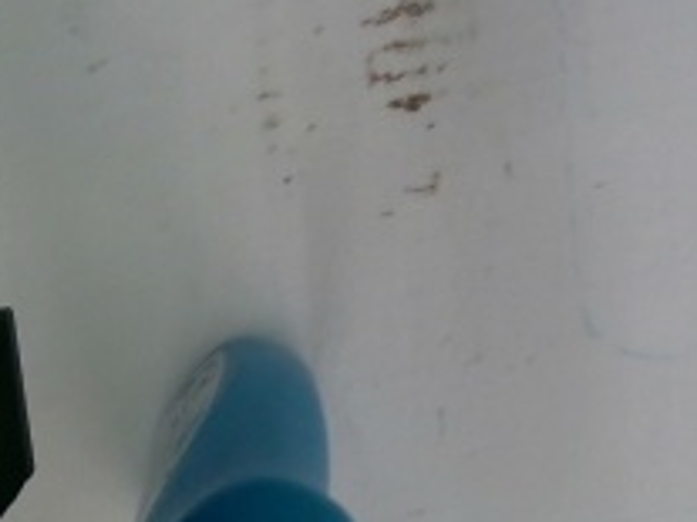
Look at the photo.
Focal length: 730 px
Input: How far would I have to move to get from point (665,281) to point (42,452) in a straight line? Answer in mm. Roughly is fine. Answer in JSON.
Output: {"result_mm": 263}
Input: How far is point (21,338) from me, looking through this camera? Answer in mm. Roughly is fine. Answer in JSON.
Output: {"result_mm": 275}
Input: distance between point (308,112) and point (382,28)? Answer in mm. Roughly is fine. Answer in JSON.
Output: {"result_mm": 42}
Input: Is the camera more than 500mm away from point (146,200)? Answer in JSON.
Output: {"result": false}
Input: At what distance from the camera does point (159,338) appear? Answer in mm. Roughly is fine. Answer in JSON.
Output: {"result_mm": 285}
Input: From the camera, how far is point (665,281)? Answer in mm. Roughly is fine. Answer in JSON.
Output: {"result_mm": 309}
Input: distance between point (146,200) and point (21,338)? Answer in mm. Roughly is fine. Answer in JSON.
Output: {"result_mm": 72}
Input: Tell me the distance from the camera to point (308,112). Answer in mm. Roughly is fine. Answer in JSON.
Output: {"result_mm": 283}
